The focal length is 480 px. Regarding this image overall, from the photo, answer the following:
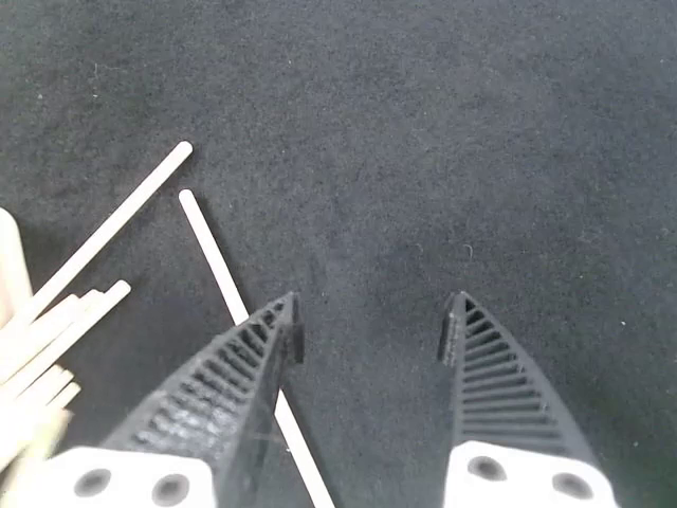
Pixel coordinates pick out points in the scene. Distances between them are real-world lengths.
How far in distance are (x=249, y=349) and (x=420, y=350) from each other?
0.082m

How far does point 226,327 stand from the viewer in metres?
0.185

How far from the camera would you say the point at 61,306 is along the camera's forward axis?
19.2cm

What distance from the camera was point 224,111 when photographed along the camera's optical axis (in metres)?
0.210

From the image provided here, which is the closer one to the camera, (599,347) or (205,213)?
(599,347)

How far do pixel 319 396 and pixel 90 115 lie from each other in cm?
16.1

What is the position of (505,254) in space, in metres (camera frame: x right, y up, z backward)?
(0.064, -0.003, -0.178)

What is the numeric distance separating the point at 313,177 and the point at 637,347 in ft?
0.433

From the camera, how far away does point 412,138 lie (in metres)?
0.195

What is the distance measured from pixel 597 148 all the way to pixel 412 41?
8.7 cm

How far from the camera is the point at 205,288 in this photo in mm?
190

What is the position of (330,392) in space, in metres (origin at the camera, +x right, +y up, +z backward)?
(-0.001, -0.053, -0.175)

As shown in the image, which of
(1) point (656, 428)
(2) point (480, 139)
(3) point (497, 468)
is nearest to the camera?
(3) point (497, 468)

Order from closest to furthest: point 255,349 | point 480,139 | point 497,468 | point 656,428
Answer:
point 497,468, point 255,349, point 656,428, point 480,139

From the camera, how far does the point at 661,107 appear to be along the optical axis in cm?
18.4

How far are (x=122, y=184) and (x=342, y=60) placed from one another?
10.9 centimetres

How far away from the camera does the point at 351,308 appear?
181mm

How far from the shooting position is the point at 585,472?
7.7 cm

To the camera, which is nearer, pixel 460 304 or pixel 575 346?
pixel 460 304

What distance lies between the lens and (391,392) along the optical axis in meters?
0.172

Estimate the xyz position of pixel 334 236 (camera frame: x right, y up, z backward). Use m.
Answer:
(0.001, 0.004, -0.189)

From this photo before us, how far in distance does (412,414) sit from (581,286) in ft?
0.247

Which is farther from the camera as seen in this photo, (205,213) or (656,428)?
(205,213)
